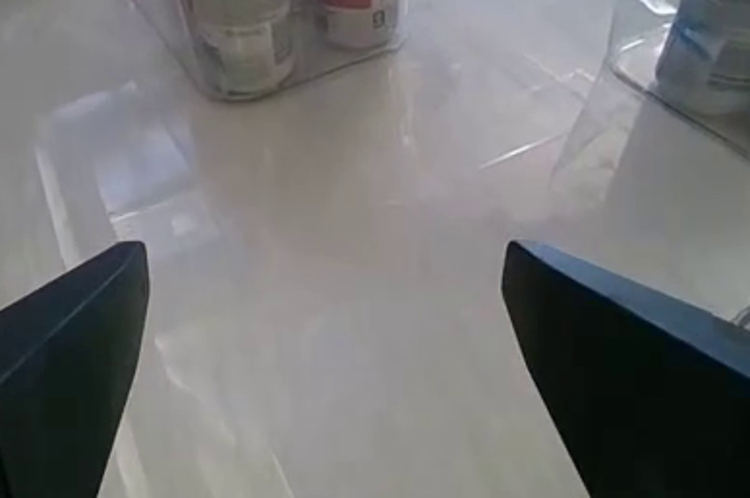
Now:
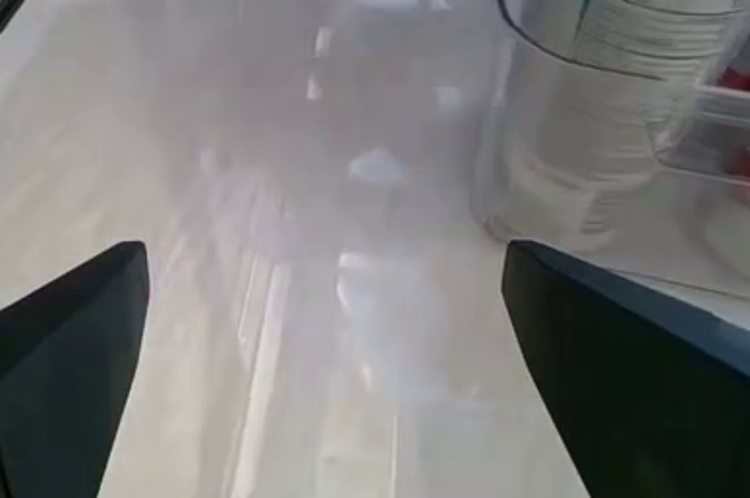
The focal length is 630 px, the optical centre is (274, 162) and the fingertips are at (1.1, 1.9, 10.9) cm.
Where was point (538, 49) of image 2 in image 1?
out of view
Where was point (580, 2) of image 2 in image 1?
out of view
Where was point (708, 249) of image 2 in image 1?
[334, 44]
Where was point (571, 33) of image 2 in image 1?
out of view
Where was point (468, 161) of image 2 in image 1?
[179, 63]
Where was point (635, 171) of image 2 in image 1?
[281, 4]
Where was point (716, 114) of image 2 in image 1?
out of view
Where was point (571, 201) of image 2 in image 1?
[262, 44]
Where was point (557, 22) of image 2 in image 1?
out of view
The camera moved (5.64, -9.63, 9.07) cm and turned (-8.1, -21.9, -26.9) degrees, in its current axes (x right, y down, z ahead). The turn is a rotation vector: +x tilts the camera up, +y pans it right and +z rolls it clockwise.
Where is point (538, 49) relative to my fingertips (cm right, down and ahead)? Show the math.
Same point in image 1: out of view, so can't triangulate
Depth: about 20.0 cm
Right of the camera = (x - centre x) * depth / focal length = (538 - 274) * 20.0 / 630 = 8.4 cm
Down from the camera = (y - centre y) * depth / focal length = (49 - 162) * 20.0 / 630 = -3.6 cm
From the fingertips = (right, down, depth) - fingertips = (8.4, -3.6, 20.0) - (1.1, 1.9, 10.9) = (7.3, -5.5, 9.1) cm
Between the fingers? no
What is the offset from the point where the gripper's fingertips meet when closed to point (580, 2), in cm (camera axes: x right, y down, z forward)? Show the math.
Same point in image 1: out of view, so can't triangulate
Depth: about 18.6 cm
Right of the camera = (x - centre x) * depth / focal length = (580 - 274) * 18.6 / 630 = 9.0 cm
Down from the camera = (y - centre y) * depth / focal length = (2 - 162) * 18.6 / 630 = -4.7 cm
From the fingertips = (right, down, depth) - fingertips = (9.0, -4.7, 18.6) - (1.1, 1.9, 10.9) = (7.9, -6.6, 7.7) cm
Between the fingers? no
